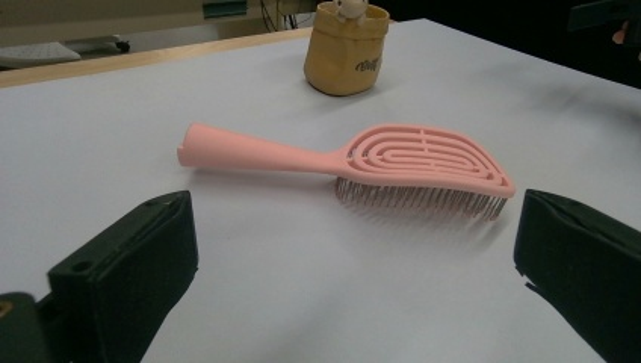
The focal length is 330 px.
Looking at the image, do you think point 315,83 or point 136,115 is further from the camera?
point 315,83

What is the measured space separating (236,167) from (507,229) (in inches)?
7.42

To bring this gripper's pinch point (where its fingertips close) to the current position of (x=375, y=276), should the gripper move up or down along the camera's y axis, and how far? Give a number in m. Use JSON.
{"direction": "down", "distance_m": 0.045}

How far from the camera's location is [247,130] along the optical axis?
0.927 feet

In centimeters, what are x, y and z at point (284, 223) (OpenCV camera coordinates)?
(-2.3, 2.6, 20.7)

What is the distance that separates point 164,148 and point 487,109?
1.099ft

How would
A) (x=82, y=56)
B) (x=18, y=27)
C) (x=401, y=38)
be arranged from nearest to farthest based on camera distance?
(x=401, y=38)
(x=18, y=27)
(x=82, y=56)

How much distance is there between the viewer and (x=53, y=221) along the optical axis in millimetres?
188

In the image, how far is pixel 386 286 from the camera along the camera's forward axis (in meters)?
0.179

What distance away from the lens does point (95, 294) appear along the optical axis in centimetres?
5.4

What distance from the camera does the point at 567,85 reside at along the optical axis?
1.494 ft

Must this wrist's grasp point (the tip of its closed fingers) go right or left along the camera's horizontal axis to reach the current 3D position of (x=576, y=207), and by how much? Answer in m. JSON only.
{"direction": "right", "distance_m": 0.050}

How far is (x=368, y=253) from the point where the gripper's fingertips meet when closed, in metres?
0.091

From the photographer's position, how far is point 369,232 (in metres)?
0.209

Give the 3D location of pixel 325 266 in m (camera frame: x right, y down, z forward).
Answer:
(0.003, 0.048, 0.185)

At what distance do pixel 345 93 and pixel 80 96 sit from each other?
0.818 ft

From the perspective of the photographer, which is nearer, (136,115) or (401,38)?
(136,115)

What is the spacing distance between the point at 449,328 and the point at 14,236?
23.6cm

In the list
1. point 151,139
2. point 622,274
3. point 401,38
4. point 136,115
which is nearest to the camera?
point 622,274

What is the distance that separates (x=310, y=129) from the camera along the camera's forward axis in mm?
295

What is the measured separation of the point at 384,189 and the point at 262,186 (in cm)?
8.4

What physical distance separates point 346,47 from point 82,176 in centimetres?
24.5

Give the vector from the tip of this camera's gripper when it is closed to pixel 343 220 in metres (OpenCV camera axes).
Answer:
(0.005, 0.017, 0.101)

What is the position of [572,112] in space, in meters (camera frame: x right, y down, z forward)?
(0.298, -0.082, 0.385)

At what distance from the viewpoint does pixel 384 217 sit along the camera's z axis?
0.721 ft

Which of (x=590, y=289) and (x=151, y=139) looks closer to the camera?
(x=590, y=289)

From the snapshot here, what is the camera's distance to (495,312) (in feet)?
0.570
